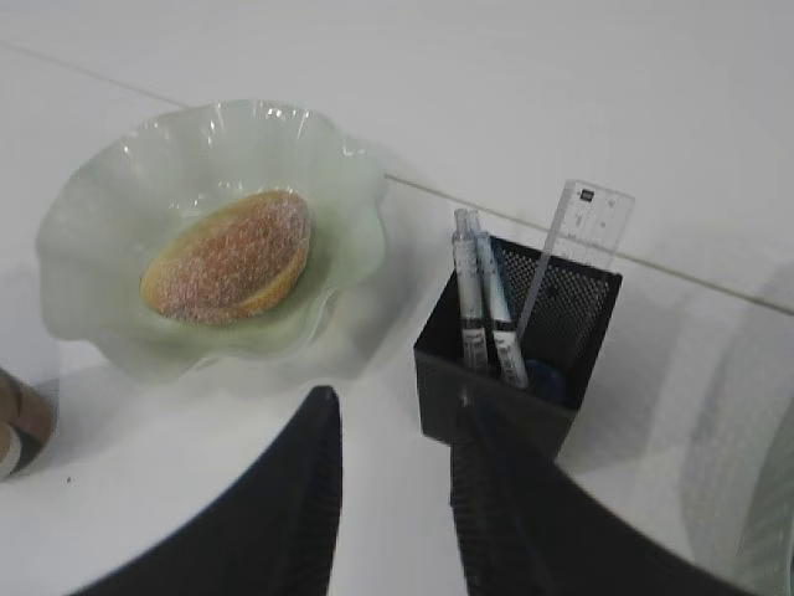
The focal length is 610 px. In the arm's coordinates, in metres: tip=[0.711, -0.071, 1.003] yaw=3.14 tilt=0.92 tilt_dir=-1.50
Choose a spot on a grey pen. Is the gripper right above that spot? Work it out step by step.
Grey pen: at (464, 248)
Spot straight below the gripper: (426, 526)
Offset right in the picture ≈ 0.025 m
Offset up in the picture ≈ 0.104 m
Picture right, in the arm's axes = (cos(yaw), sin(yaw)) = (cos(3.14), sin(3.14)) = (-1.000, 0.002)
Picture up, in the arm's axes = (-sin(yaw), cos(yaw)) = (-0.002, -1.000)
Move = offset right × picture right + offset up × picture up = 0.025 × (-1.000, 0.002) + 0.104 × (-0.002, -1.000) = (-0.025, -0.104) m
Target = tip + move = (0.711, -0.071) + (-0.025, -0.104) = (0.686, -0.175) m
Length of the move = √((-0.025)² + (-0.104)²) = 0.107 m
Lined up (within 0.02 m)? 0.107 ≥ 0.02, so no
